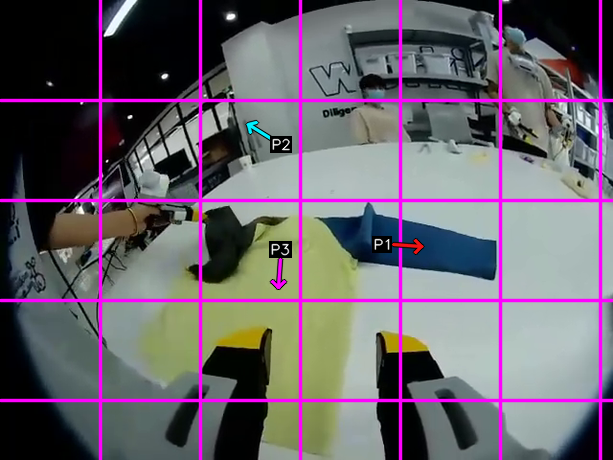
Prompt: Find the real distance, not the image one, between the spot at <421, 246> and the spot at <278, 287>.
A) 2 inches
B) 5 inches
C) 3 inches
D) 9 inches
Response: D

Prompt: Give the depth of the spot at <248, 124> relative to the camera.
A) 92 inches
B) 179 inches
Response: A

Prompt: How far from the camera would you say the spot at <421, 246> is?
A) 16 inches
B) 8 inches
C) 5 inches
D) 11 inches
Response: D

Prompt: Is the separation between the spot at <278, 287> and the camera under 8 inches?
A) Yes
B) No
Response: B

